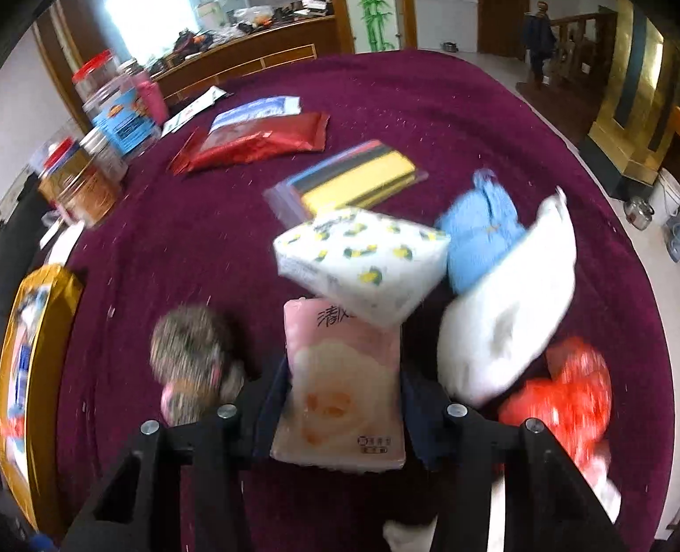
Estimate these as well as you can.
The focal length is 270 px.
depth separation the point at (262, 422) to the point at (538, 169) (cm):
10.6
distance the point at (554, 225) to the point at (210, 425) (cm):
14.5
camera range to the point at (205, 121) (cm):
34.9
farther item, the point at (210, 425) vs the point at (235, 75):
point at (235, 75)
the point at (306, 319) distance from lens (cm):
11.0
